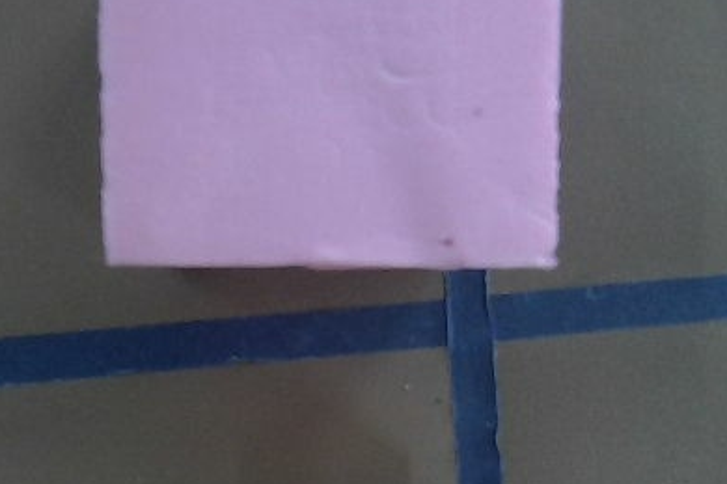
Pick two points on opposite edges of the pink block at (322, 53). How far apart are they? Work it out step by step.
True size ≈ 6.1 cm
Edges: (101, 53), (558, 53)
Apparent size = 558 − 101 = 457 px
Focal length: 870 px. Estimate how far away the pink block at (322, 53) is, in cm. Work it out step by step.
Distance from the camera = focal length × true size / apparent size = 870 × 6.1 / 457 = 11.6 cm
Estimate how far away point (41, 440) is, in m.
0.17
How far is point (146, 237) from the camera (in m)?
0.12
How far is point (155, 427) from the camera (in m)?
0.18
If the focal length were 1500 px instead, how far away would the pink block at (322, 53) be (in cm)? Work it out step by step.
Distance from the camera = focal length × true size / apparent size = 1500 × 6.1 / 457 = 20.0 cm
